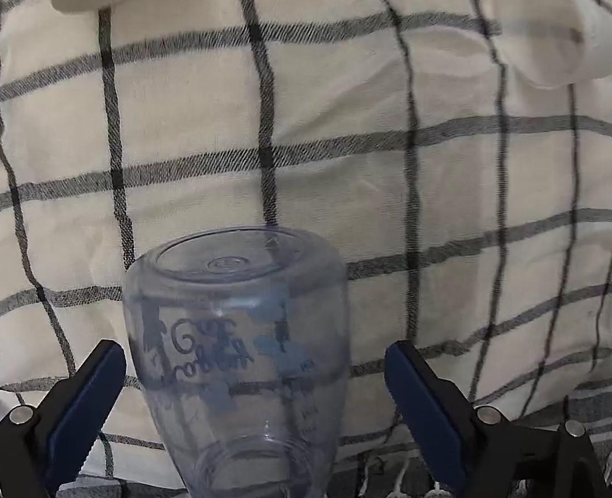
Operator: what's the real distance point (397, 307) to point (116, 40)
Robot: Best guess: 6.5 inches.
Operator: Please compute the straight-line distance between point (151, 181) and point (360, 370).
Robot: That's roughly 5.0 inches.
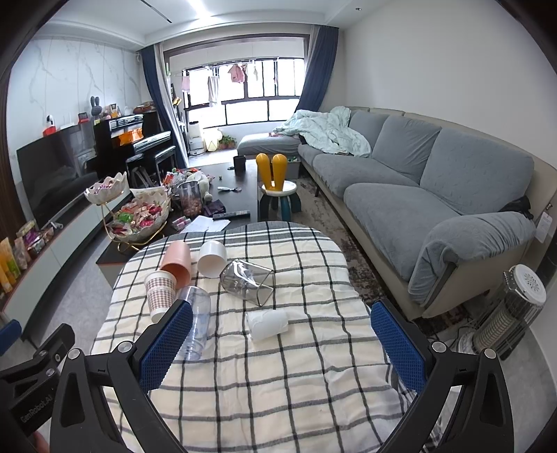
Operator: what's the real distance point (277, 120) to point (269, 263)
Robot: Best guess: 182.5 inches.
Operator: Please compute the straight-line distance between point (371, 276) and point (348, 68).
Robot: That's roughly 122.4 inches.
